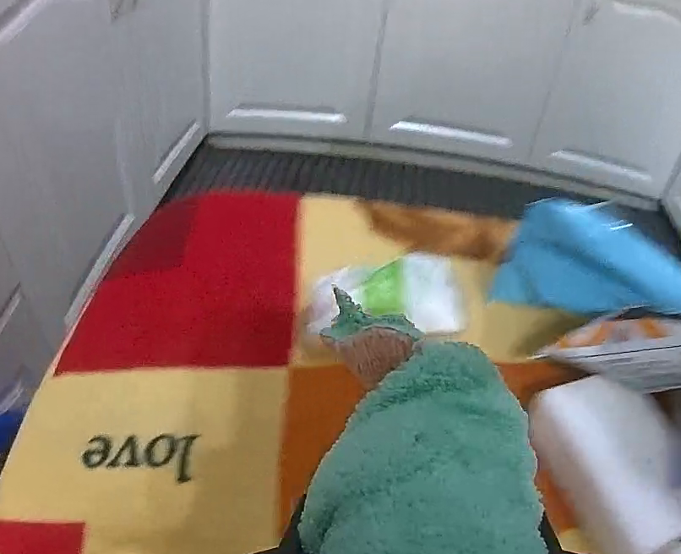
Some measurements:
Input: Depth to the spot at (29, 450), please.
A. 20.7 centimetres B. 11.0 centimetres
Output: A.
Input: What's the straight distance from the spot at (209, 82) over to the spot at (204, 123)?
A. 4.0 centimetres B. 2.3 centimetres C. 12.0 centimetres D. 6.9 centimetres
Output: C.
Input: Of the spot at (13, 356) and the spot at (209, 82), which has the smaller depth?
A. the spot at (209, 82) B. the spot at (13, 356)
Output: B.
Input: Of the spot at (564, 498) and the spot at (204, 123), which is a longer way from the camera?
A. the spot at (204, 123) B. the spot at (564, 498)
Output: A.
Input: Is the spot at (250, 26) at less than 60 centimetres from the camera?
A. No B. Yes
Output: A.
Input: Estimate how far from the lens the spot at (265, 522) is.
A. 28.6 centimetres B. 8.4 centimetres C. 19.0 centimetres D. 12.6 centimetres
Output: C.
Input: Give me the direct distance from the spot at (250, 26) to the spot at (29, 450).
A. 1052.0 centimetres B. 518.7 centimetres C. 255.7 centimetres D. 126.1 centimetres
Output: D.
